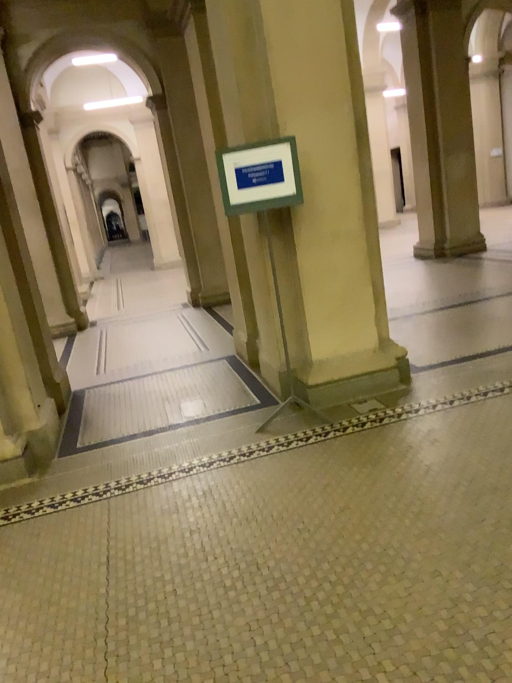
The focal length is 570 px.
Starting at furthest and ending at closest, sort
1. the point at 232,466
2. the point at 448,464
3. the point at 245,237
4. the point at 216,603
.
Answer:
the point at 245,237 > the point at 232,466 > the point at 448,464 > the point at 216,603

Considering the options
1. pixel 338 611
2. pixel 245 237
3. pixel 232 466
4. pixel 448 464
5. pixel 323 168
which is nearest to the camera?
pixel 338 611

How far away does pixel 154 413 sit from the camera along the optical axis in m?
4.30

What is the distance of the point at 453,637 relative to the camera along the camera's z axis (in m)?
1.83

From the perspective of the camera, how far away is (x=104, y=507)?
3045mm

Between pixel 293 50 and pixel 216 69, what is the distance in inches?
26.0

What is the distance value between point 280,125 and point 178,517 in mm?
2539

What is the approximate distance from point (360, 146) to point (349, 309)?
1.13m

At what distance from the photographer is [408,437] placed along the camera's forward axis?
328 centimetres

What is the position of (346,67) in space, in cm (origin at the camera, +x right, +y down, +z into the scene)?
(62, -181, 383)

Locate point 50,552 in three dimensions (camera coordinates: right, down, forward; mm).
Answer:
(-971, 1038, 2689)

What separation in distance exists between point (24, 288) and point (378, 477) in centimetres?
305

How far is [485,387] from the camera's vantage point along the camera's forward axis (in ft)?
12.4

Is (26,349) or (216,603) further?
(26,349)

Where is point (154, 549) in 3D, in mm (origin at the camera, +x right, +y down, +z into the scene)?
(-456, 982, 2574)

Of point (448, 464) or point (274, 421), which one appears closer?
point (448, 464)

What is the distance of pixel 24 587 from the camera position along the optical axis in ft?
8.07

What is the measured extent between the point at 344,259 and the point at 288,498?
1802mm

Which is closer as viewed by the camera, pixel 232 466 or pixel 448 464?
pixel 448 464

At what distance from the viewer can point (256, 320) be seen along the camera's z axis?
448 centimetres

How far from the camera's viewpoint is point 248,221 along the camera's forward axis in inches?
152

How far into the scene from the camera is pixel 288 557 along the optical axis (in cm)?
236

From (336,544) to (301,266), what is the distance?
2.00m
